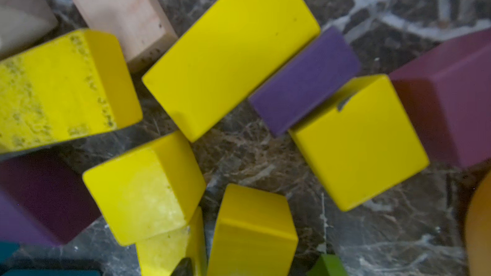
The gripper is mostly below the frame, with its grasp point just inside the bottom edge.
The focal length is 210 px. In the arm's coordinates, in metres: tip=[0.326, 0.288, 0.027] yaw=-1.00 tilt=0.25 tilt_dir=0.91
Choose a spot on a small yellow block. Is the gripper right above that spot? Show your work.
Small yellow block: at (251, 240)
Spot straight below the gripper: (237, 266)
Error right in the image: about 0.006 m
Error up in the image: about 0.021 m
Image right, in the arm's axes = (cos(yaw), sin(yaw)) = (cos(-1.00), sin(-1.00)) = (0.540, -0.841)
Image up, in the arm's axes = (-sin(yaw), cos(yaw)) = (0.841, 0.540)
Move = error right * image right + error up * image up = 0.006 * (0.540, -0.841) + 0.021 * (0.841, 0.540) = (0.021, 0.006) m
New position = tip + move = (0.326, 0.288) + (0.021, 0.006) = (0.347, 0.294) m
Distance to move = sqrt(0.021^2 + 0.006^2) = 0.022 m
Lined up (within 0.02 m)? 0.022 >= 0.02, so no
